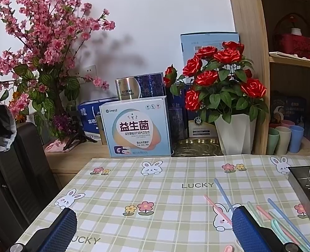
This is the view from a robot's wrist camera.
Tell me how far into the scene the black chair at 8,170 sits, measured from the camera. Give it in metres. Estimated at 0.541 metres.
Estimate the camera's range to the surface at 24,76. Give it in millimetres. Approximately 843 millimetres.
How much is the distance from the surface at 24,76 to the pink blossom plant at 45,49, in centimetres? Roughly 19.8 centimetres in a straight line.
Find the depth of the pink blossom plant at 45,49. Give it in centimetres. Approximately 79.6 centimetres.
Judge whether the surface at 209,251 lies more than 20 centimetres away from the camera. Yes
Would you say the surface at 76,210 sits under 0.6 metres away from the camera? Yes
